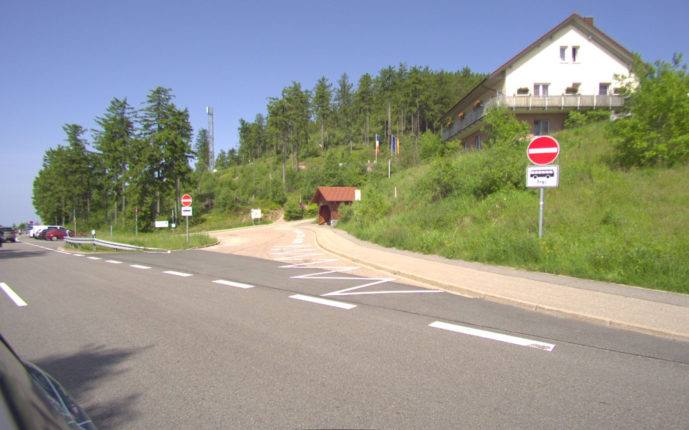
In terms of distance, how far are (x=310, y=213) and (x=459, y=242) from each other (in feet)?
153

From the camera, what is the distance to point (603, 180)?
44.5 ft

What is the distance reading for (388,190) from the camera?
3482 centimetres

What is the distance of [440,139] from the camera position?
4098cm

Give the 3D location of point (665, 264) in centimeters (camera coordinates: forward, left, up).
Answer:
(659, -601, -92)

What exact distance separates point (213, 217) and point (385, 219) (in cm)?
4022

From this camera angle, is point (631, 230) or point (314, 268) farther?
point (314, 268)

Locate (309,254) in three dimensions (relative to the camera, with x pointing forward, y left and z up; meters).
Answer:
(14.71, 1.23, -1.65)

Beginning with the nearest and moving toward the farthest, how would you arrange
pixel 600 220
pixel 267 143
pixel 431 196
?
pixel 600 220 < pixel 431 196 < pixel 267 143

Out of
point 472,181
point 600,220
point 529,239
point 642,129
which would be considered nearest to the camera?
point 529,239

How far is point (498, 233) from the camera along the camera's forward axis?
11063 mm

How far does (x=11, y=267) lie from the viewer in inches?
522

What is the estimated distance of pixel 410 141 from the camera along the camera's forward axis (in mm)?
49007

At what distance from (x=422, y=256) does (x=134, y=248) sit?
1684 cm

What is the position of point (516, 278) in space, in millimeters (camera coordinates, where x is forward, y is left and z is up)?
(7371, -3643, -1309)

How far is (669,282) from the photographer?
6258 millimetres

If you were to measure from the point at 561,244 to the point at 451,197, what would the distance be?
877 centimetres

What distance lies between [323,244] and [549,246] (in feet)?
37.5

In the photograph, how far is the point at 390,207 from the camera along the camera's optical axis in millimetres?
23405

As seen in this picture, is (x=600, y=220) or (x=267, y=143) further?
(x=267, y=143)

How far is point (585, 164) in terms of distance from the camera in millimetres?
14869

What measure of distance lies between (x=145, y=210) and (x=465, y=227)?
1829 inches

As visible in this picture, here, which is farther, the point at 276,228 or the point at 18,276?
the point at 276,228
